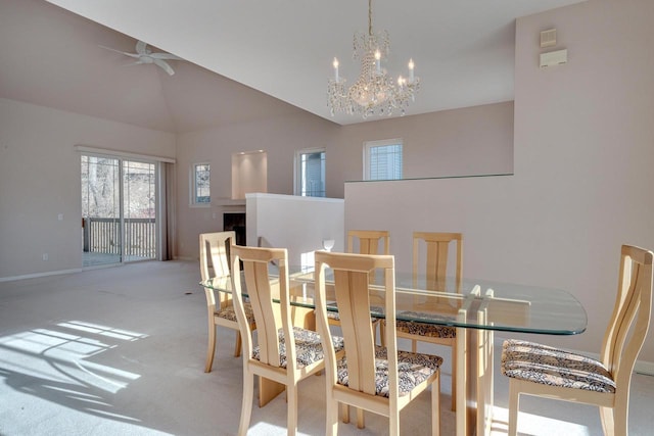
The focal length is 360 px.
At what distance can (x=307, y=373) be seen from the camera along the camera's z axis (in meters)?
1.68

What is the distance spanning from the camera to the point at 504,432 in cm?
180

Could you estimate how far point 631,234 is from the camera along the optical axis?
8.27 ft

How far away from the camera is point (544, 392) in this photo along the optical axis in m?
1.44

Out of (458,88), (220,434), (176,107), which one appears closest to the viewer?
(220,434)

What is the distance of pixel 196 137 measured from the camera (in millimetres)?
7863

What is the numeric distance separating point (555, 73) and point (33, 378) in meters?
4.24

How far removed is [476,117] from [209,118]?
5.04 m

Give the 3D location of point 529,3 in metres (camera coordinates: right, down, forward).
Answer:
(1.46, -1.54, 2.58)

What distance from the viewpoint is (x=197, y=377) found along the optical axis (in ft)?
7.86

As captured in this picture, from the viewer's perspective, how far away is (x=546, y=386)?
1427mm

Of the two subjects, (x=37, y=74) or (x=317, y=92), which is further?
(x=37, y=74)

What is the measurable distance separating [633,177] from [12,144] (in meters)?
7.80

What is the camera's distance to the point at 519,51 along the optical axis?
2812 millimetres

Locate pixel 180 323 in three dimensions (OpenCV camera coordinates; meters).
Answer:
(-1.44, 1.03, 3.53)

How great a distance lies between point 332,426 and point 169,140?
25.8 feet

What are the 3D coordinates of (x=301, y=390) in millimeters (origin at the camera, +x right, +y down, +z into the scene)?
(-156, 1079, 2248)

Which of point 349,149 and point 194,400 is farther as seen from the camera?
point 349,149

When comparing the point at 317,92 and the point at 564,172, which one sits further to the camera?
the point at 317,92

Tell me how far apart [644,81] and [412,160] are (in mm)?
3224

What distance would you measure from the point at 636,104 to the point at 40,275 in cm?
796

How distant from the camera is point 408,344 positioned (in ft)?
9.92

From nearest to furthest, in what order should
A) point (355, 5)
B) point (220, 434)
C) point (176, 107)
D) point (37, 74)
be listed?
point (220, 434), point (355, 5), point (37, 74), point (176, 107)
